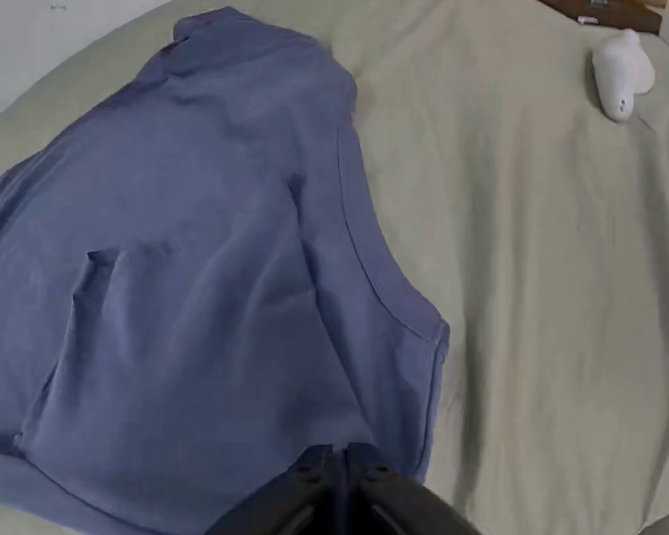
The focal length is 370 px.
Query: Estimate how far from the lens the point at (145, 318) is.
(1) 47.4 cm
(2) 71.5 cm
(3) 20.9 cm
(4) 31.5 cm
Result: (3) 20.9 cm
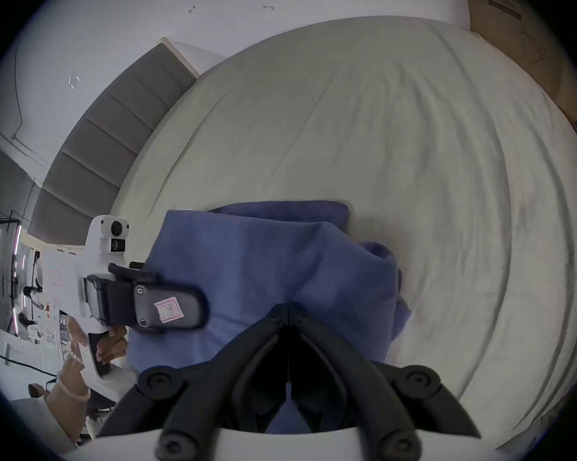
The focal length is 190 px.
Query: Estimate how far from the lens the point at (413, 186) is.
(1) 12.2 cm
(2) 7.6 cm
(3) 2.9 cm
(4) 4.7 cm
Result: (1) 12.2 cm
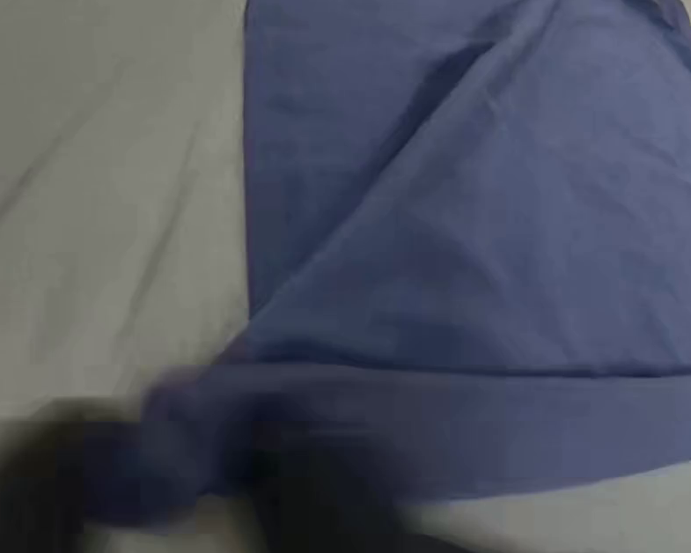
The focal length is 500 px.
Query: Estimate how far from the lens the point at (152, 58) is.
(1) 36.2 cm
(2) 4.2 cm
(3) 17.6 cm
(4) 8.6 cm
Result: (3) 17.6 cm
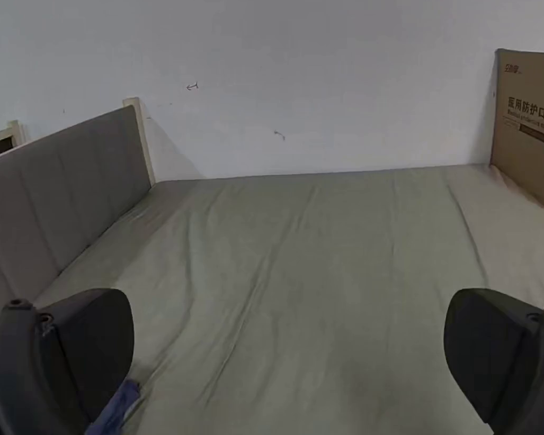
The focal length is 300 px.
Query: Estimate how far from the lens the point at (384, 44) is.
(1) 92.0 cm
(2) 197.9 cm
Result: (1) 92.0 cm
